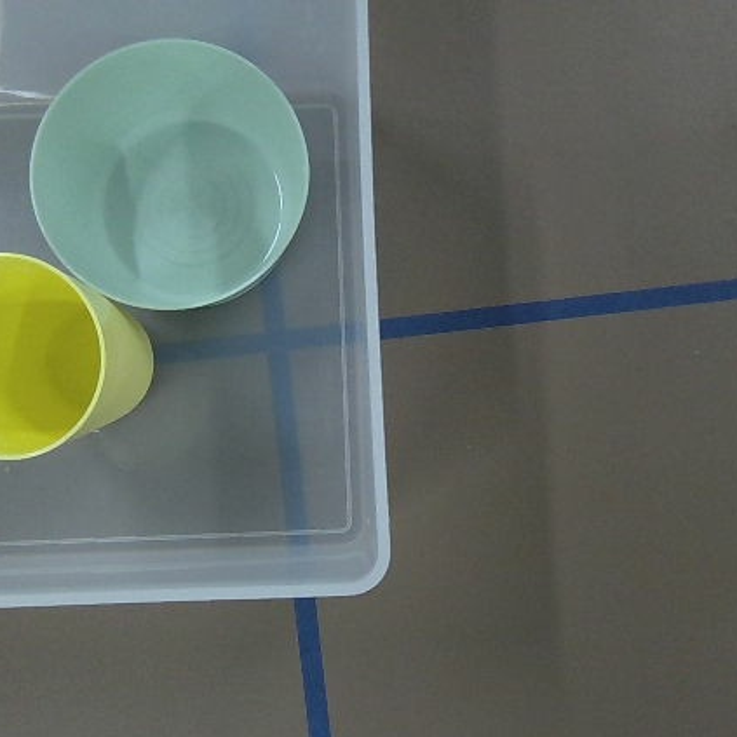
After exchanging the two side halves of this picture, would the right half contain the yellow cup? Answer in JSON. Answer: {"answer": "yes"}
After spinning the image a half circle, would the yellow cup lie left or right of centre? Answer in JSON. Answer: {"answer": "right"}
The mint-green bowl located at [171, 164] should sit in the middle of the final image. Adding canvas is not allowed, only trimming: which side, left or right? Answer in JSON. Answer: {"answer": "right"}
